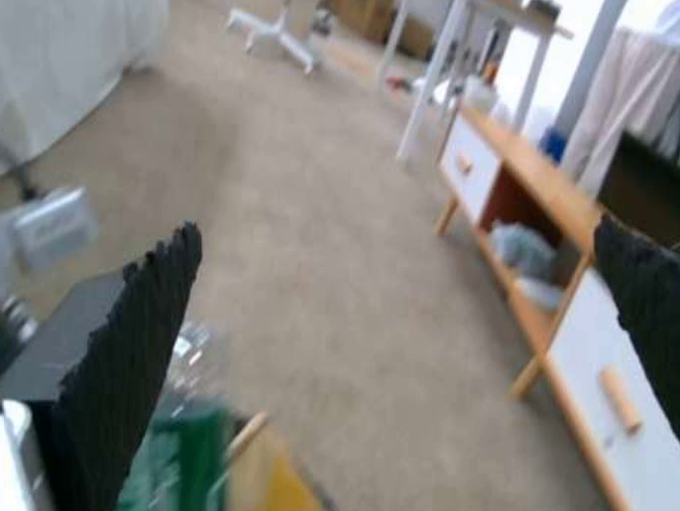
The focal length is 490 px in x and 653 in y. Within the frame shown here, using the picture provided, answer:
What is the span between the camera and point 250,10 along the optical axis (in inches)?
126.78

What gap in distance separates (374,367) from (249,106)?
1294 mm

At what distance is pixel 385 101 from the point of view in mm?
3297

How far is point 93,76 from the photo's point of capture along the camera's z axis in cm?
145.6

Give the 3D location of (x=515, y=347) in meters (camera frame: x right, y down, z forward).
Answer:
(0.532, 0.208, 1.436)

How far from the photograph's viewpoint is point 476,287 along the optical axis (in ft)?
5.413

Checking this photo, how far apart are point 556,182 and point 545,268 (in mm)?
208

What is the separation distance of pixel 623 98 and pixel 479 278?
81.7 cm

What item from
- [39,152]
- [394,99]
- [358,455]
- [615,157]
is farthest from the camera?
[394,99]

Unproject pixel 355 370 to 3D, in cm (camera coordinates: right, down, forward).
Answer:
(3.5, 19.1, 107.7)

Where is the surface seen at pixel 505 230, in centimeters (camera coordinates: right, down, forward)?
(50.0, -5.7, 143.7)

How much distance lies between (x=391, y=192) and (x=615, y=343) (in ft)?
3.896

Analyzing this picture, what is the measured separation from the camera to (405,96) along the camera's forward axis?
3.773m

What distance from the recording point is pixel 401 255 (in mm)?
1615

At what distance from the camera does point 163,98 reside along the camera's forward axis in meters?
1.786

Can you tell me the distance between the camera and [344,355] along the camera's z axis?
3.623 feet

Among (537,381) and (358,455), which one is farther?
(537,381)

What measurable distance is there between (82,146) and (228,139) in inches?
21.16

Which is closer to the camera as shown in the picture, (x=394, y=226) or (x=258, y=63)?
(x=394, y=226)

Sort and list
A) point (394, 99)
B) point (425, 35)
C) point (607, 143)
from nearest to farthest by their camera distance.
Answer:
point (607, 143), point (394, 99), point (425, 35)

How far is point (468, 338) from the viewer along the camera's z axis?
1371 millimetres

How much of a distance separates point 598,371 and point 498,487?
26.6cm
